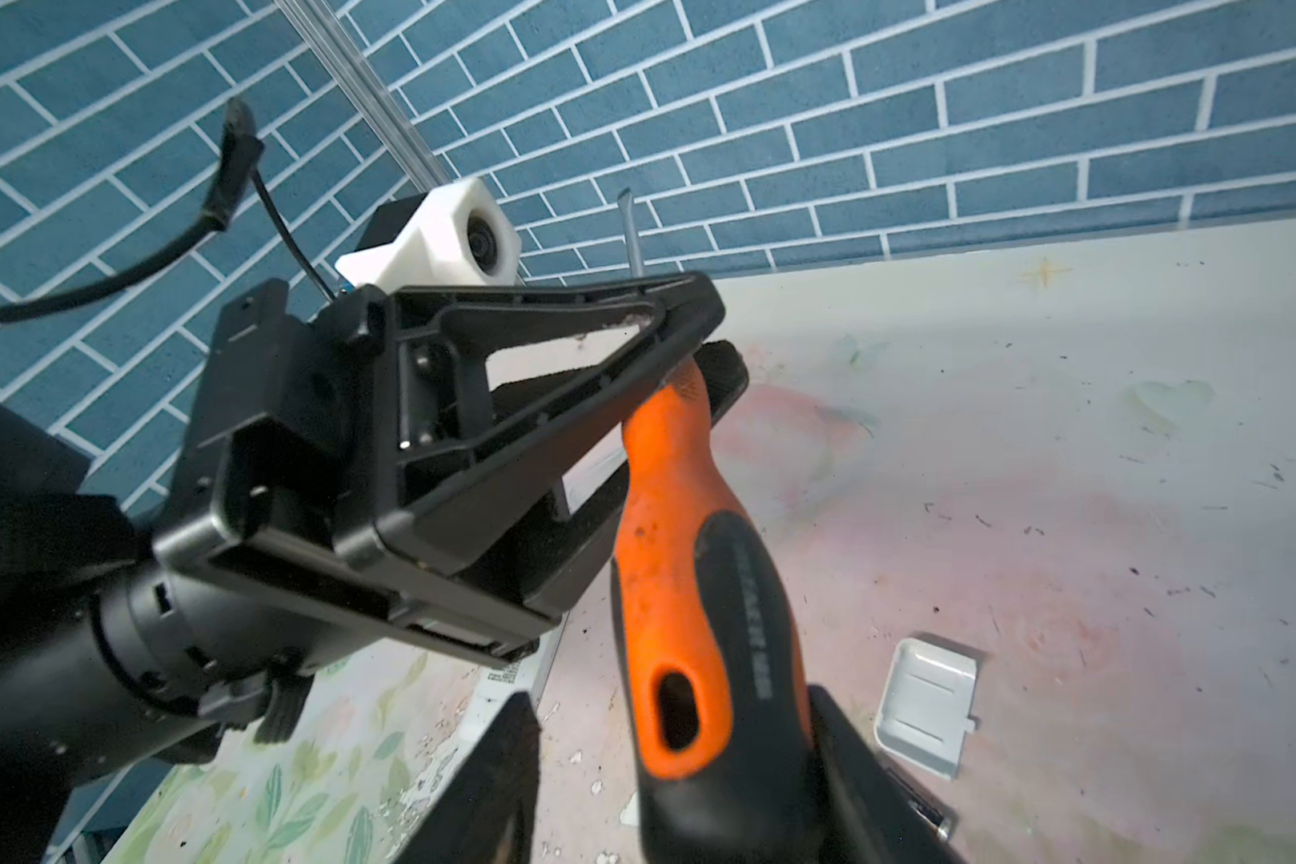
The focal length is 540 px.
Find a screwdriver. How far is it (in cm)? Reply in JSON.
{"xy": [732, 792], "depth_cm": 6.8}
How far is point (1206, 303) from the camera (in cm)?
34.7
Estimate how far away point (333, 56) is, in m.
0.645
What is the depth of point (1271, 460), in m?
0.280
